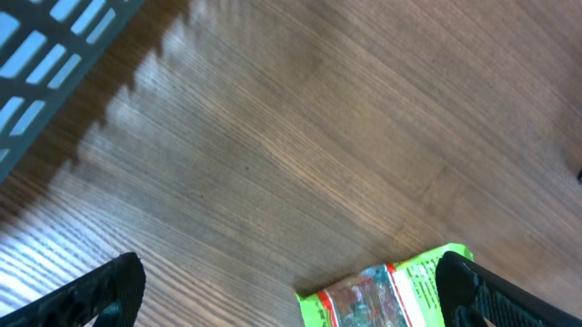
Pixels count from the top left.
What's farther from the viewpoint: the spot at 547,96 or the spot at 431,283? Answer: The spot at 547,96.
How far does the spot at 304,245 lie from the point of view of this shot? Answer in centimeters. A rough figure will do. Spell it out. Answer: Twenty-eight centimetres.
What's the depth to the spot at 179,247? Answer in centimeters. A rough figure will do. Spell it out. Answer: Twenty-five centimetres.
